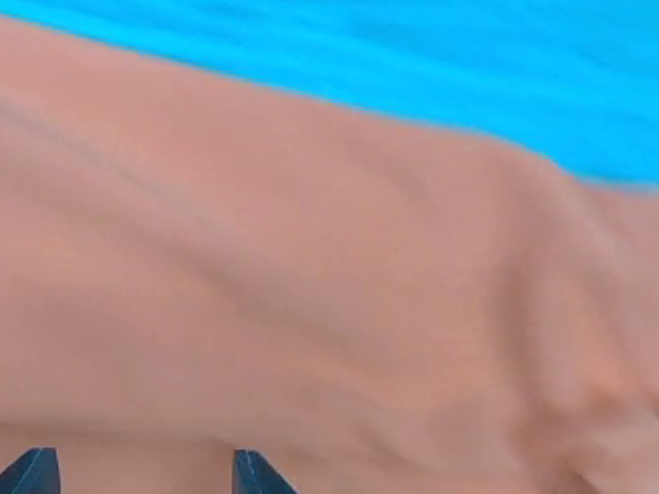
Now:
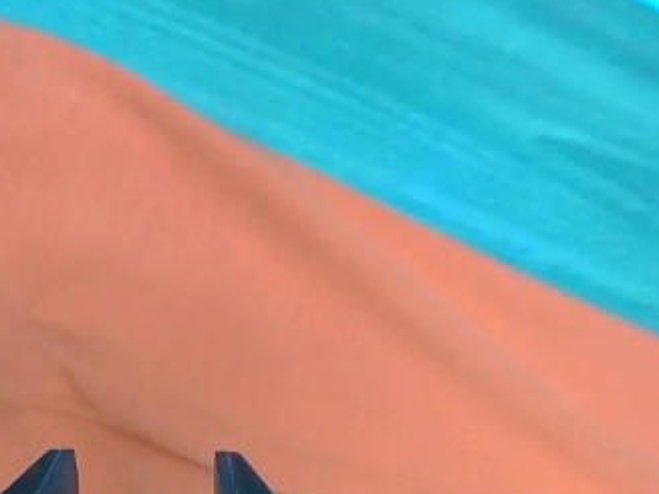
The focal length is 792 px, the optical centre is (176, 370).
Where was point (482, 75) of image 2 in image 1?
out of view
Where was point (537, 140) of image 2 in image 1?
out of view
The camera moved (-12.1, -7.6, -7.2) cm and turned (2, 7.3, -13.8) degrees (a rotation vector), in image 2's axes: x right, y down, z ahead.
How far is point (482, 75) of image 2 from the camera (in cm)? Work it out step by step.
Match in image 1: out of view, so can't triangulate
Depth ~ 28.8 cm
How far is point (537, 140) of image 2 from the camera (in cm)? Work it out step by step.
Match in image 1: out of view, so can't triangulate
Depth ~ 29.4 cm
